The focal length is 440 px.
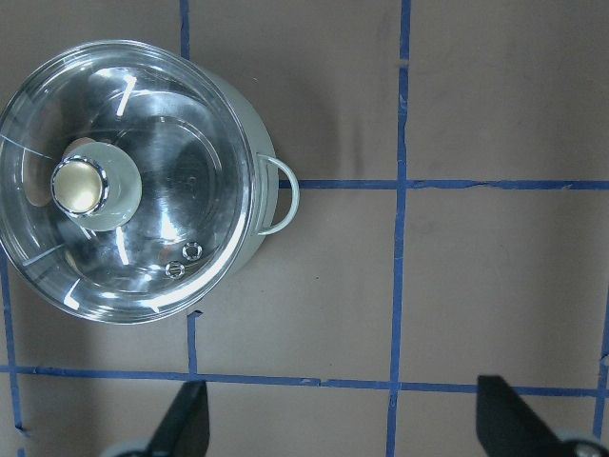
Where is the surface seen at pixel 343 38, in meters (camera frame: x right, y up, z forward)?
(0.040, 0.206, 0.480)

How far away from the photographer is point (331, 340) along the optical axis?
20.73 inches

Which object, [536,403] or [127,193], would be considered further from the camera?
[536,403]

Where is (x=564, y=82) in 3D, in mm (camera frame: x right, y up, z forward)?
(274, 155, 467)

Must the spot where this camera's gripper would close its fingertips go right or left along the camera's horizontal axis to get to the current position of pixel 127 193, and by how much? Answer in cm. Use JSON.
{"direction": "left", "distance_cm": 15.1}

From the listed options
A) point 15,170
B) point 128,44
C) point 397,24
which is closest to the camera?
point 128,44

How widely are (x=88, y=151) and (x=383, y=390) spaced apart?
40.8 cm

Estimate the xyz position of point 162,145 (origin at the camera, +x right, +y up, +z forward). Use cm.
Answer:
(-15.4, 8.9, 47.4)

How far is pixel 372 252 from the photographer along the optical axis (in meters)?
0.509

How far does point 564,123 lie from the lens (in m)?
0.473

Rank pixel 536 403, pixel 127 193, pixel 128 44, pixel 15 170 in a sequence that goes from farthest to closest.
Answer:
pixel 536 403 > pixel 15 170 > pixel 128 44 > pixel 127 193

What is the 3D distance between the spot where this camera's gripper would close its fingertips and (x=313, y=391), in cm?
40.1

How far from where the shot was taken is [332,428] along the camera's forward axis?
541 mm

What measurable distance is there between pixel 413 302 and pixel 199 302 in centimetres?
25.4

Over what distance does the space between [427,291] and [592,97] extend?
0.271 meters

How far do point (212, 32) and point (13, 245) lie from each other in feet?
0.974

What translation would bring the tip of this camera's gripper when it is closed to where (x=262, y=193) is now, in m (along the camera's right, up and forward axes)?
(-0.051, 0.088, 0.232)

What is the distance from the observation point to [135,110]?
1.521ft

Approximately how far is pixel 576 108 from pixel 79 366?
65.6 centimetres

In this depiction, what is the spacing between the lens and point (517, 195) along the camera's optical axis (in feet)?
1.595

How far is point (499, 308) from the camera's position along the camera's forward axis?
0.504 metres

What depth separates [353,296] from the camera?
517 millimetres

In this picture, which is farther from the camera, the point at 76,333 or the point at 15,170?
the point at 76,333

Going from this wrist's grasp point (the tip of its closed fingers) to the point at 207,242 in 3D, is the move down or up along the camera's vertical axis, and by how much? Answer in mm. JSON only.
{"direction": "up", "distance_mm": 43}

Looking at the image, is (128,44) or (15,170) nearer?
(128,44)

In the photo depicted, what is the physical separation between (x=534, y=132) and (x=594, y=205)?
0.103 metres

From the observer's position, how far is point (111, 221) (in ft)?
1.143
